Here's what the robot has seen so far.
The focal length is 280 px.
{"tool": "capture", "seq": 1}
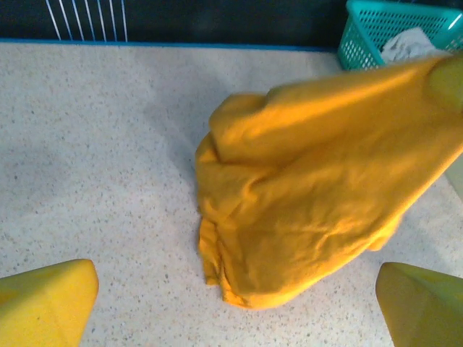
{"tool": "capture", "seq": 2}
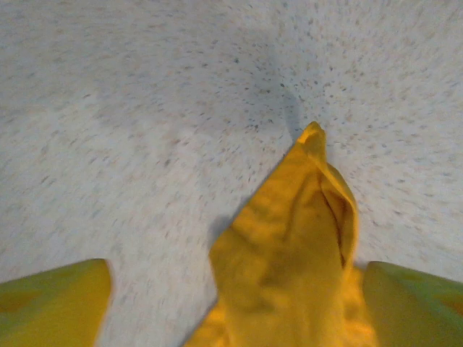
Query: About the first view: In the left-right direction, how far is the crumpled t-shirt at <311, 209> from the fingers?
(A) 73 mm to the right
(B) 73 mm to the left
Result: (A) 73 mm to the right
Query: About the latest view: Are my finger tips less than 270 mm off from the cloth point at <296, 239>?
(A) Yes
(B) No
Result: (A) Yes
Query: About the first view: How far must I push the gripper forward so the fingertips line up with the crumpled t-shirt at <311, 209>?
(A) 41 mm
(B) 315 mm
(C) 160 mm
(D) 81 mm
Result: (C) 160 mm
